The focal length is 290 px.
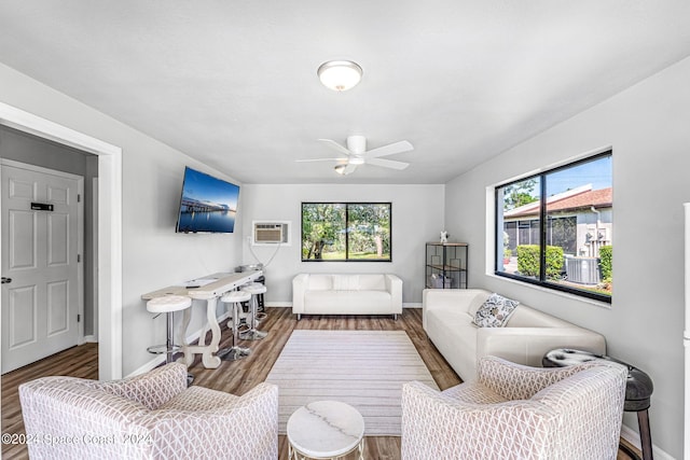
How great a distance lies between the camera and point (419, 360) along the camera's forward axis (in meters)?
3.18

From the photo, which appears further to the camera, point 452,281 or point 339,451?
point 452,281

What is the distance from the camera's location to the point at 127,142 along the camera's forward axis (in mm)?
2662

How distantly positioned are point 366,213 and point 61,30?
15.2 ft

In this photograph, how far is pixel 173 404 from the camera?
157cm

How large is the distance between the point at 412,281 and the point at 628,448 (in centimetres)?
376

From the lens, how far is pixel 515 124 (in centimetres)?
257

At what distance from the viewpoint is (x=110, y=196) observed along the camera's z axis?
2518mm

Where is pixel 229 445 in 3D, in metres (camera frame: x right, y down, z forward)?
(-0.47, 0.87, 1.17)

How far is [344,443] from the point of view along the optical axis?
1.26m

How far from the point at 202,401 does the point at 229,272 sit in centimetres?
358

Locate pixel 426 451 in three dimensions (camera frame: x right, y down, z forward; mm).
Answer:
(376, 1025, 1331)

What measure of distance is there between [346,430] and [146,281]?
2.58 meters

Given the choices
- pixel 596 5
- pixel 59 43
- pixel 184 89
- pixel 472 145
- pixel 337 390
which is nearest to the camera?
pixel 596 5

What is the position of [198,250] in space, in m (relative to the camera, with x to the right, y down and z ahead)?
(-2.01, 0.28, 3.97)

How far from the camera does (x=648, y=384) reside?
1.60m

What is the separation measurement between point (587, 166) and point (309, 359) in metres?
3.24

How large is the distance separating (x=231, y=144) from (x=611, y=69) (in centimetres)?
321

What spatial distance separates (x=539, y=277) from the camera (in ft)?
9.91

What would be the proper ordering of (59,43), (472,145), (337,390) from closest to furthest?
(59,43)
(337,390)
(472,145)

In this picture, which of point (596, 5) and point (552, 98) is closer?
point (596, 5)

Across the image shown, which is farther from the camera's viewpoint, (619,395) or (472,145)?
(472,145)

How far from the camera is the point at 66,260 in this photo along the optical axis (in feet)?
11.1
